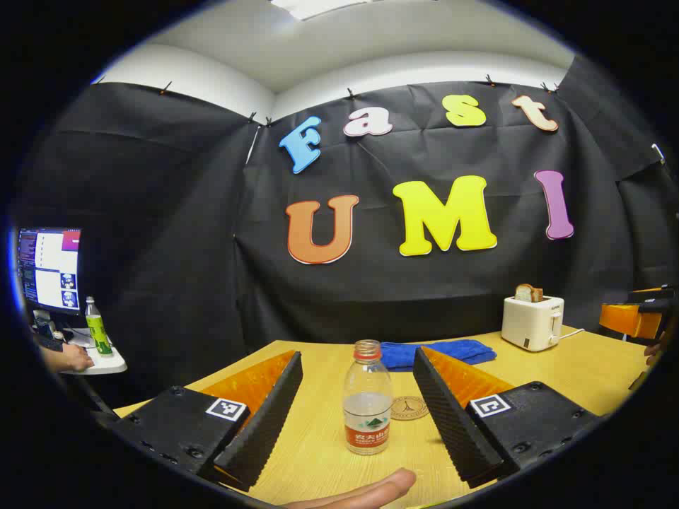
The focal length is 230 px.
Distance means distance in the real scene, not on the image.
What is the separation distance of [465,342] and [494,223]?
410 mm

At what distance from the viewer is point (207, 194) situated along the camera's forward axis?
722mm

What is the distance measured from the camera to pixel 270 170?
87.2 centimetres

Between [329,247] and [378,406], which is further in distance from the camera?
[329,247]

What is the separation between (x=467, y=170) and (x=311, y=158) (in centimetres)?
58.5

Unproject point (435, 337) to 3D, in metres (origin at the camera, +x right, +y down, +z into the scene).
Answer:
(0.287, 0.288, 0.599)

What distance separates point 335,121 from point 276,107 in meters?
0.756

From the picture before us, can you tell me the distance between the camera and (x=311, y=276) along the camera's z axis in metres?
0.719

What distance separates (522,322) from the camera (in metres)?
0.404

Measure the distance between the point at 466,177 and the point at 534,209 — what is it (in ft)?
0.858

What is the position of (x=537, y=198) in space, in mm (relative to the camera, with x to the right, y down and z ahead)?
(637, -217, 506)

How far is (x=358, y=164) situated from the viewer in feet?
2.453

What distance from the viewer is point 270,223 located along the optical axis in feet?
2.644

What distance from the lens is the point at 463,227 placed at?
1.948 ft

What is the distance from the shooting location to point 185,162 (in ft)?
2.089

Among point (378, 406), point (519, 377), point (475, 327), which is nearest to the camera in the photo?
point (378, 406)

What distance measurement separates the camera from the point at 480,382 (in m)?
0.079

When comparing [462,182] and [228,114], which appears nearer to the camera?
[462,182]

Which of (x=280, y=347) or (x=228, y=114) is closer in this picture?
(x=280, y=347)

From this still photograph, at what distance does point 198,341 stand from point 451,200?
3.161 ft

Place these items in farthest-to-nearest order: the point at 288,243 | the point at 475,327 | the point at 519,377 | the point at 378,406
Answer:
the point at 288,243 → the point at 475,327 → the point at 519,377 → the point at 378,406

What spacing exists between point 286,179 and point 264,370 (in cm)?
86.4

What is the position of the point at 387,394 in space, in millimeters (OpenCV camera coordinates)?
(41, 148, 170)
